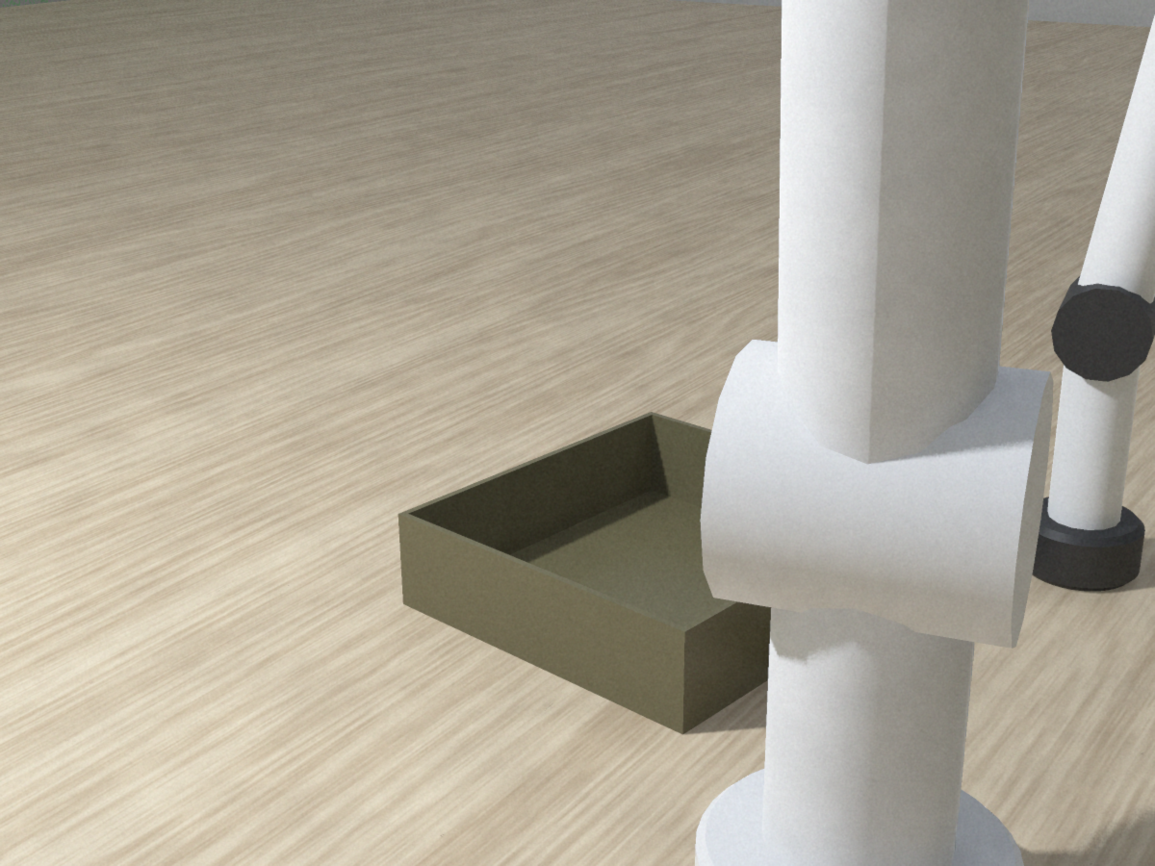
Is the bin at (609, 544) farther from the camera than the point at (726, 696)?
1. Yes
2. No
1

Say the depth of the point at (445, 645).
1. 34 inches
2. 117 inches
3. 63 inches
1

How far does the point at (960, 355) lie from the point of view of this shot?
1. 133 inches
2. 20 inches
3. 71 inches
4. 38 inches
2

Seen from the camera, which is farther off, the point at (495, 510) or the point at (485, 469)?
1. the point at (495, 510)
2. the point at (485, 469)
2

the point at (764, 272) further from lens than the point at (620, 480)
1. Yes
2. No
1

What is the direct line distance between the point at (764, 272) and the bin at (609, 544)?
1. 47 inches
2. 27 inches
2

